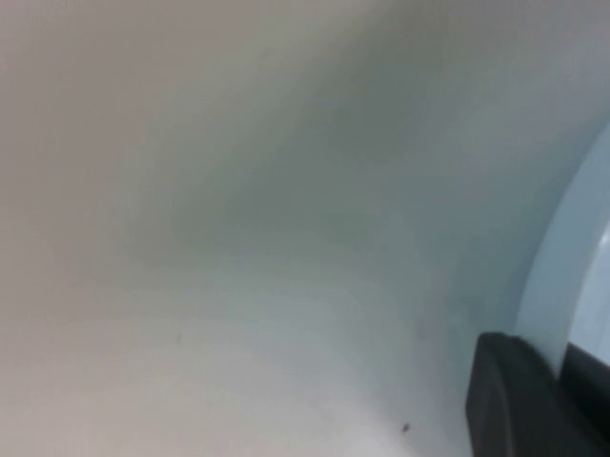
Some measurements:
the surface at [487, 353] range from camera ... 108 mm.
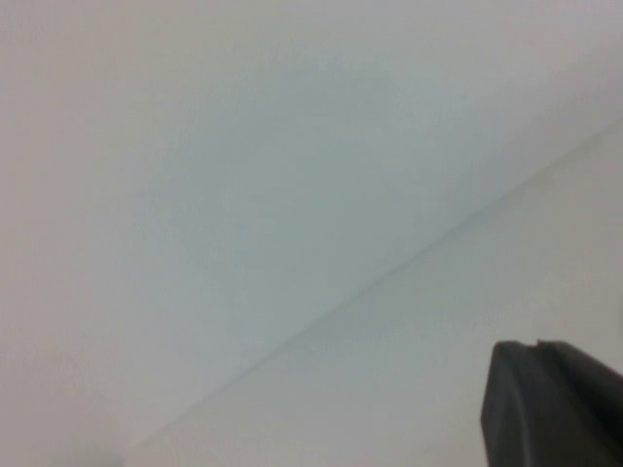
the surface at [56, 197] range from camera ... 535 mm.
